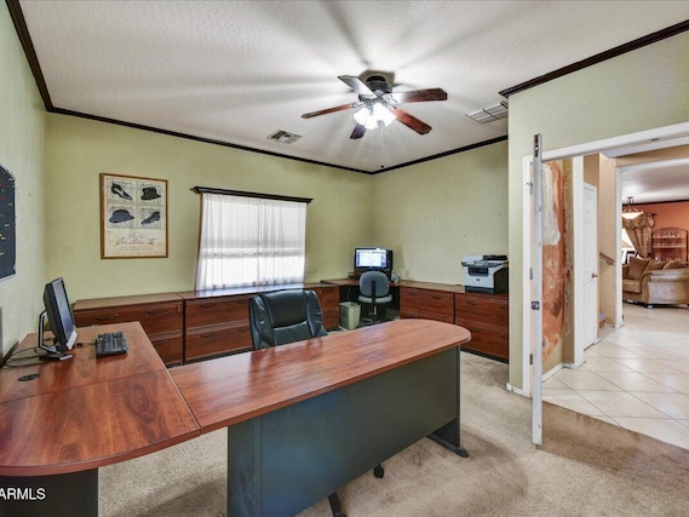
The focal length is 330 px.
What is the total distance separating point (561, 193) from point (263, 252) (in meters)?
3.78

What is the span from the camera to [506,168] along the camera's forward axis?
13.9ft

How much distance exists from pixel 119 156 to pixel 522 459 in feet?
15.4

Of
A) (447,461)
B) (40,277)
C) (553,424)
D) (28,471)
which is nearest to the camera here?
(28,471)

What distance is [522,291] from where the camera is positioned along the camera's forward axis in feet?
9.71

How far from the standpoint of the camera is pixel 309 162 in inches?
210

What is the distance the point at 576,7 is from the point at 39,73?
3.88m

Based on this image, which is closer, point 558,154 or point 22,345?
point 22,345

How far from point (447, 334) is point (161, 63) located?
2950 millimetres

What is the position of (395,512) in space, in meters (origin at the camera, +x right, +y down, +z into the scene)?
(0.26, 1.31, 1.69)

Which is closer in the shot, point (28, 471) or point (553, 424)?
point (28, 471)

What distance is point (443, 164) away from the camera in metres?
4.99

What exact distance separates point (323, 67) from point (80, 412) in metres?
2.61

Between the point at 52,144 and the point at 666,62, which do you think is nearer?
the point at 666,62

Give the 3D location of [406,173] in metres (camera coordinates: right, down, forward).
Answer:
(1.05, -1.44, 5.57)

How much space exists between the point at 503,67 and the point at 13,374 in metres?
3.63

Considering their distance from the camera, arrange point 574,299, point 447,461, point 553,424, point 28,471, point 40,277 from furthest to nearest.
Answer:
point 574,299 → point 40,277 → point 553,424 → point 447,461 → point 28,471

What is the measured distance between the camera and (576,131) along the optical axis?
2.61 metres

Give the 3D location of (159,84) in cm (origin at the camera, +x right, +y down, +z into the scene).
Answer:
(-162, -152, 287)

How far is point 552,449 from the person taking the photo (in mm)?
2186

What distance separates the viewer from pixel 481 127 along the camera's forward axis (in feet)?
12.8

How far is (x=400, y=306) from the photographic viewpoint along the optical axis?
4.95 m

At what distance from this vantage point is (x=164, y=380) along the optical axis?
4.80 ft
